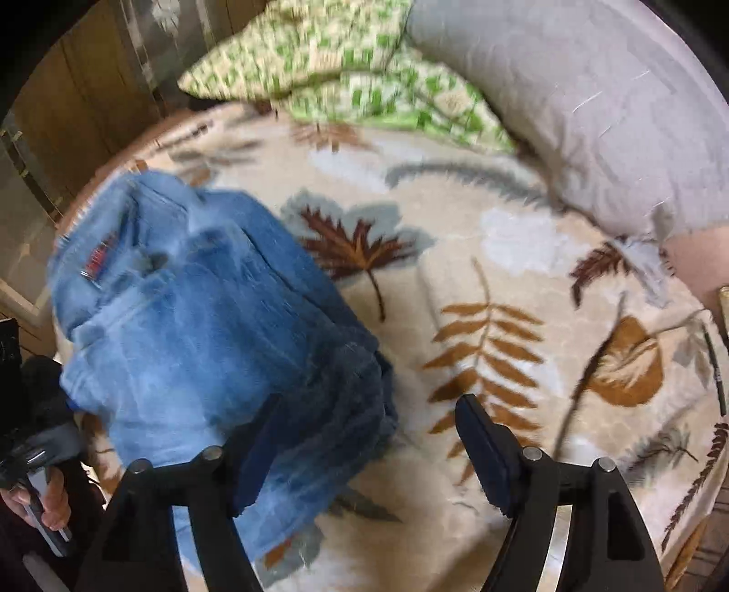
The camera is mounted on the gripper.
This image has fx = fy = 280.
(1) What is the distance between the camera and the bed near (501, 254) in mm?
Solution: Estimated at 226 mm.
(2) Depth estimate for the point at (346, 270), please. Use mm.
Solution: The depth is 219 mm.
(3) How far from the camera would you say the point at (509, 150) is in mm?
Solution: 292 mm, roughly.
